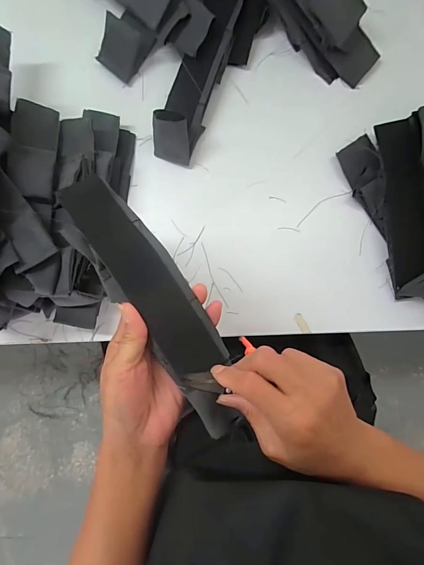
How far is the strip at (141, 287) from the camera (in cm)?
25.3
